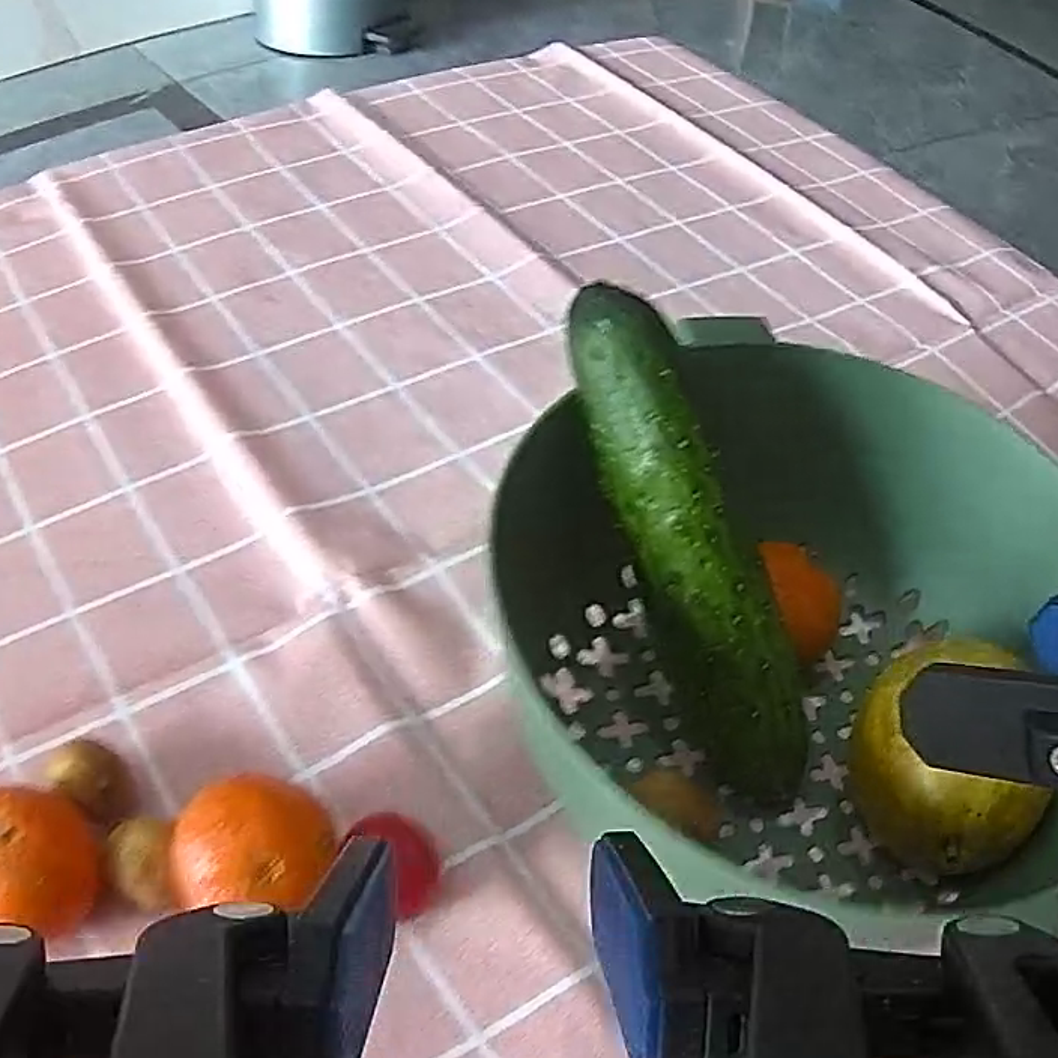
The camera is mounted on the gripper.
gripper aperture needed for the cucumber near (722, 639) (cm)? Around 2.9 centimeters across.
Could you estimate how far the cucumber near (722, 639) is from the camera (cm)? The camera is 30.5 centimeters from the cucumber near (722, 639).
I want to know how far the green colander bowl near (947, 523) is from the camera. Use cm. That's 35.6 centimeters.
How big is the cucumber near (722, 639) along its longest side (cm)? Roughly 15.8 centimeters at its longest.
